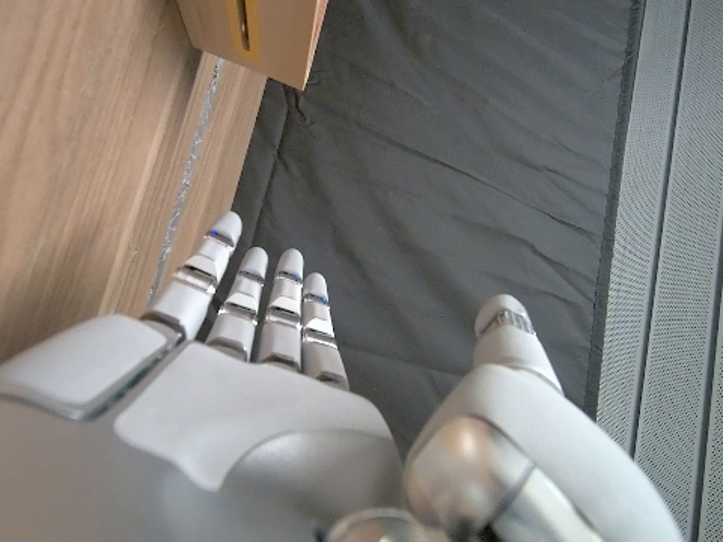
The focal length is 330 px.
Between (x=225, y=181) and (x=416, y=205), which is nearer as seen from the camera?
(x=225, y=181)

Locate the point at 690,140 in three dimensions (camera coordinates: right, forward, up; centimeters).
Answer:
(131.8, 155.9, 48.6)

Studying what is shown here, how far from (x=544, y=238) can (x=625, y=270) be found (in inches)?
39.56

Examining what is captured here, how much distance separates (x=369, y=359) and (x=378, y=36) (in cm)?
60.4

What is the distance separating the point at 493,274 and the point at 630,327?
1069 millimetres

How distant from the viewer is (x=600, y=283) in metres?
0.822

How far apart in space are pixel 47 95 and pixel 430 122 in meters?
0.697

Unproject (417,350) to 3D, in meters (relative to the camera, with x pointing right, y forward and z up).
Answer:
(0.103, 0.650, -0.140)

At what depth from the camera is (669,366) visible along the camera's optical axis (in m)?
1.328

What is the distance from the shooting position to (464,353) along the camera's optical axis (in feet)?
2.237

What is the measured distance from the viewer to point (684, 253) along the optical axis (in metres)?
1.422

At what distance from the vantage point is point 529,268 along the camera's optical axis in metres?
0.762

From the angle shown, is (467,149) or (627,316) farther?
(627,316)

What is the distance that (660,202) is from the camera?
1537 mm

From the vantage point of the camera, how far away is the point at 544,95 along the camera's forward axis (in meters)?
0.844

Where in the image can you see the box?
(255,30)

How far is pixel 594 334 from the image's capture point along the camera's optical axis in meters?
0.796

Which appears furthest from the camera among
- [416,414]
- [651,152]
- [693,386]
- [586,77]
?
[651,152]
